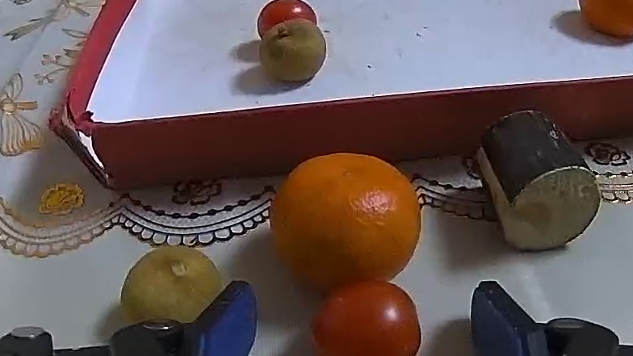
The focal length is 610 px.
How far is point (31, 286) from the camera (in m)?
0.173
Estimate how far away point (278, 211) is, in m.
0.167
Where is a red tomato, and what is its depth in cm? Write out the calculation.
Location: (367, 324)
Edge pixels: (313, 340), (418, 323)
Size in pixels = sqrt((418 - 313)^2 + (340 - 323)^2) = 106 px
True size ≈ 2.7 cm
Depth = focal length * true size / size in pixels = 610 * 2.7 / 106 = 15.5 cm
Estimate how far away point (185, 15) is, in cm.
32.4
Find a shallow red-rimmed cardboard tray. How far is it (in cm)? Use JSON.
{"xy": [466, 18], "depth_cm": 32.0}
